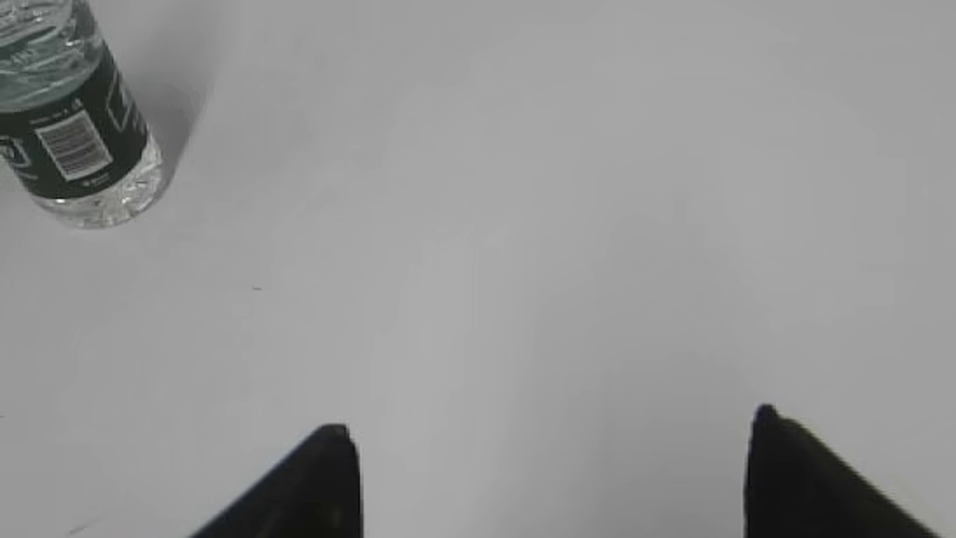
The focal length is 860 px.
Need the left-right offset of the bottle near column 70, row 114 wrt the fingertips.

My estimate is 0.195 meters left.

How much does the wrist need to advance for the fingertips to be even with the bottle near column 70, row 114?

Approx. 0.262 meters.

